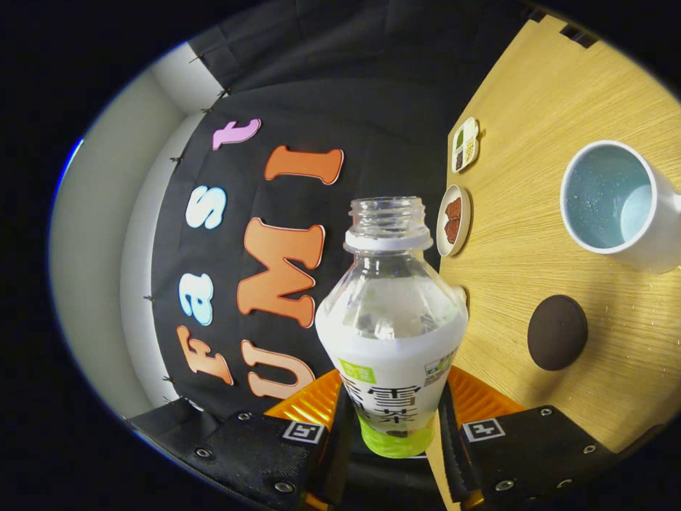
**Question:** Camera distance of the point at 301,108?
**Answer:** Somewhere near 88.1 centimeters.

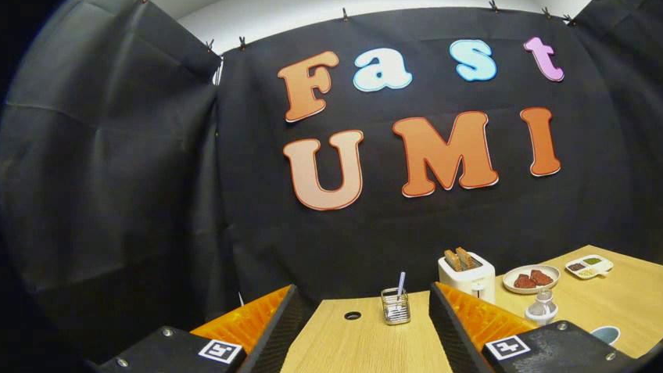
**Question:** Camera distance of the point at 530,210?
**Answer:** Somewhere near 74.3 centimeters.

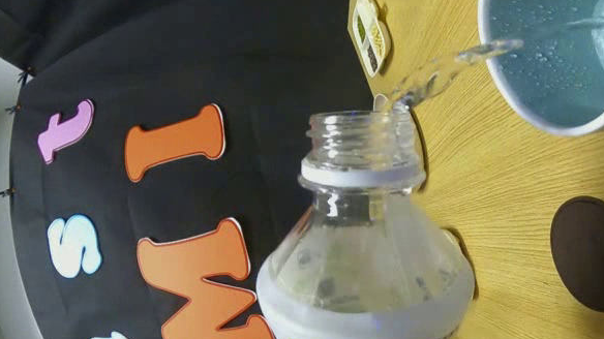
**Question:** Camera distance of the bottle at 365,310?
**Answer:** Somewhere near 7.0 centimeters.

